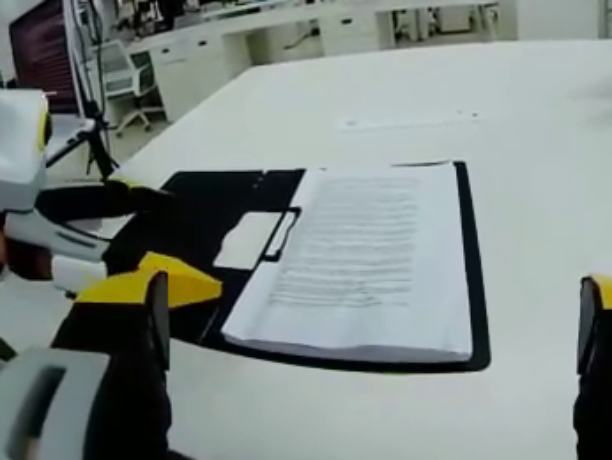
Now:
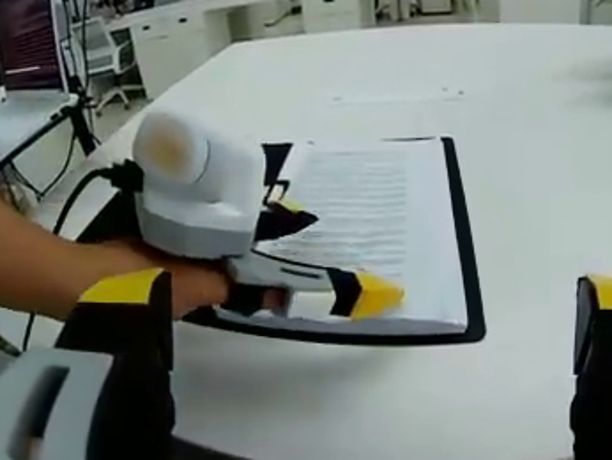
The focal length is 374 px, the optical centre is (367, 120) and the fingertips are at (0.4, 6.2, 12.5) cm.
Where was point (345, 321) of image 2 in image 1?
[350, 348]
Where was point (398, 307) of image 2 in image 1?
[403, 335]
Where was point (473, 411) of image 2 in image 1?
[474, 438]
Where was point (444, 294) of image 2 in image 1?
[449, 323]
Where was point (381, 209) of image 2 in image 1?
[390, 237]
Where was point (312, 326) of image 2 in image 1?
[317, 352]
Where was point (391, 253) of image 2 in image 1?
[398, 281]
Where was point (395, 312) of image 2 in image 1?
[399, 340]
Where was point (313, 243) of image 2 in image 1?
[322, 271]
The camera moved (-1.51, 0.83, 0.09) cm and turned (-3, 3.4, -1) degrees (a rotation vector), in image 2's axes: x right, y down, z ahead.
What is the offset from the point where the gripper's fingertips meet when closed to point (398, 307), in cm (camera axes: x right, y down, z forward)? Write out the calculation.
In image 1: (403, 335)
Lens distortion: significant, but it mostly cancels in the depth
Without the rotation = (403, 335) rotated by (3, -3.4, 1) degrees = (377, 309)
Disparity in x = 377 − 398 = -21 px
Pixels from centre = 377 − 367 = 10 px
Depth = (focal length × move right − pixels from centre × move ahead) / disparity = (374 × (-1.51) − 10 × 0.09) / (-21) = (-564.74 − 0.9) / (-21) = -565.64 / (-21) = 26.9 cm
Right of the camera ≈ 2.5 cm
Down from the camera ≈ 14.7 cm
Offset = (right, down, depth) − fingertips = (2.5, 14.7, 26.9) − (0.4, 6.2, 12.5) = (2.1, 8.5, 14.4) cm
Between the fingers? no
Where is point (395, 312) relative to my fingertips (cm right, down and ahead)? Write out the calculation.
In image 1: (399, 340)
Lens distortion: significant, but it mostly cancels in the depth
Without the rotation = (399, 340) rotated by (3, -3.4, 1) degrees = (373, 314)
Disparity in x = 373 − 395 = -22 px
Pixels from centre = 373 − 367 = 6 px
Depth = (focal length × move right − pixels from centre × move ahead) / disparity = (374 × (-1.51) − 6 × 0.09) / (-22) = (-564.74 − 0.54) / (-22) = -565.28 / (-22) = 25.7 cm
Right of the camera ≈ 2.1 cm
Down from the camera ≈ 14.5 cm
Offset = (right, down, depth) − fingertips = (2.1, 14.5, 25.7) − (0.4, 6.2, 12.5) = (1.7, 8.3, 13.2) cm
Between the fingers? no
